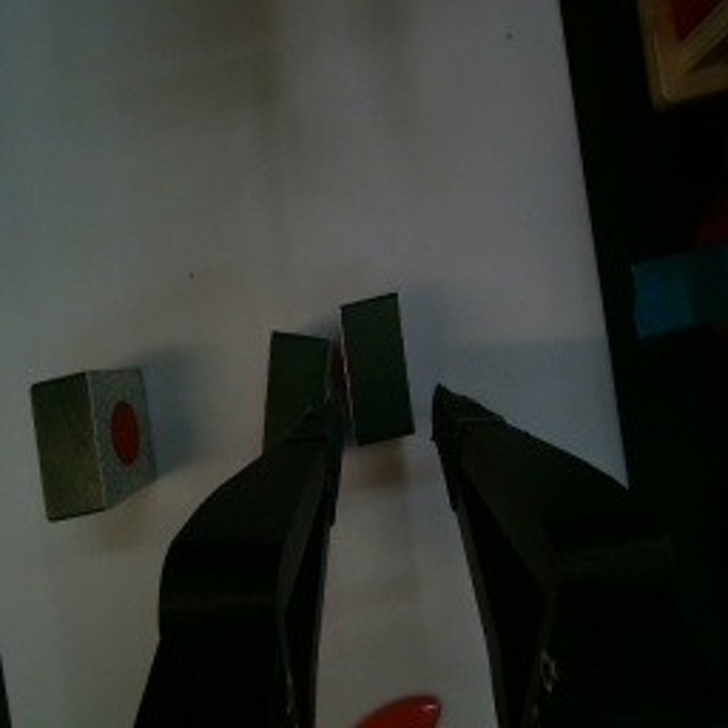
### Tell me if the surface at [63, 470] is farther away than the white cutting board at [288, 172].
no

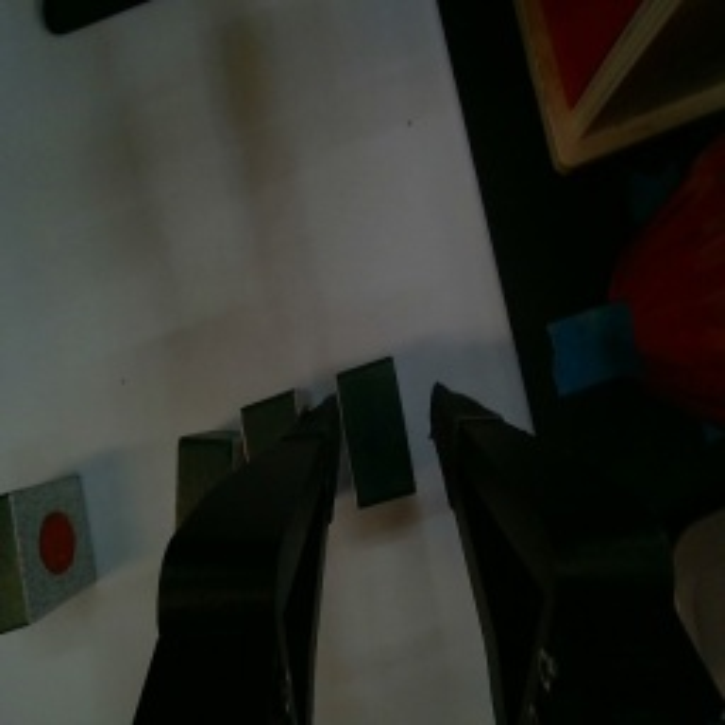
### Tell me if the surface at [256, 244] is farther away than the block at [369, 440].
yes

